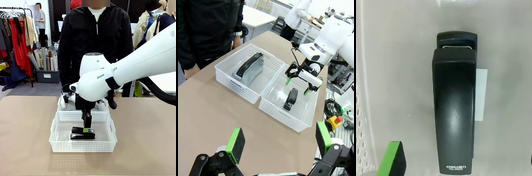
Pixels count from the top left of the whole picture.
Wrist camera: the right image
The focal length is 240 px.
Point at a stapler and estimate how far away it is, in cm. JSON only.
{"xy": [455, 116], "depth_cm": 16.9}
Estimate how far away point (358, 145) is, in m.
0.201
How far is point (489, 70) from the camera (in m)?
0.205
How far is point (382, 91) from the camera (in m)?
0.212
